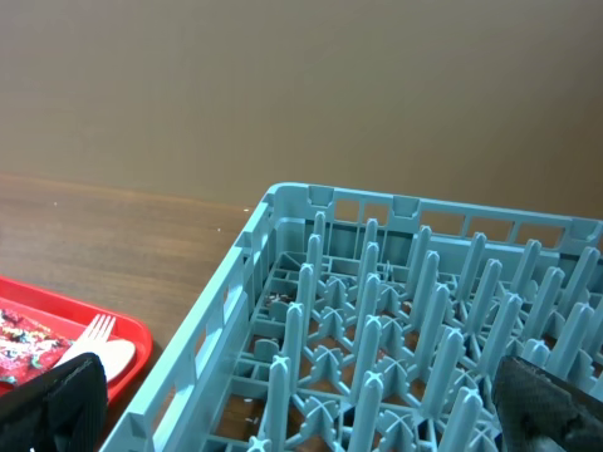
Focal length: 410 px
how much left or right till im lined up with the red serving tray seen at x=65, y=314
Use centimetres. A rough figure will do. left 22 centimetres
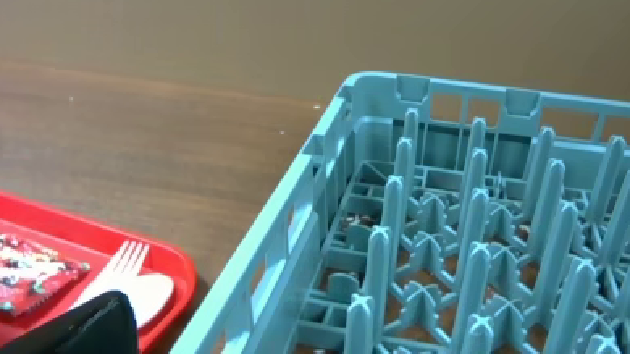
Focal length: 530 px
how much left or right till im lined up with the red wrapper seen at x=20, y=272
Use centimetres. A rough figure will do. left 24 centimetres
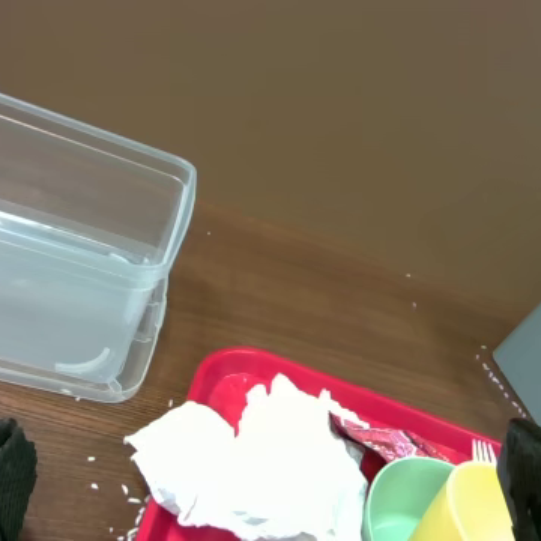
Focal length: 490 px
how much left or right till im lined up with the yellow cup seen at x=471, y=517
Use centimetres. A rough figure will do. right 11 centimetres
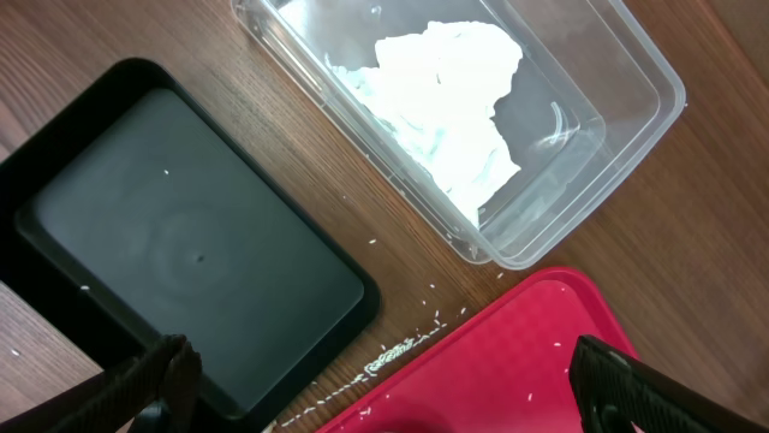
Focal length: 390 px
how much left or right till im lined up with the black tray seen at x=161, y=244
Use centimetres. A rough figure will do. left 18 centimetres
